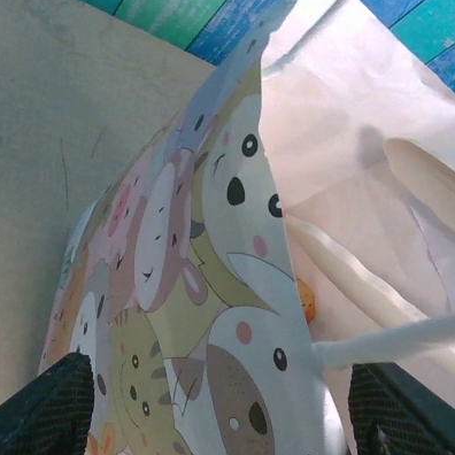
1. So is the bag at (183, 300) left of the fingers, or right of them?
left
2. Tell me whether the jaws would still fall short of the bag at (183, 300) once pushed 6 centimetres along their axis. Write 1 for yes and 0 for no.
0
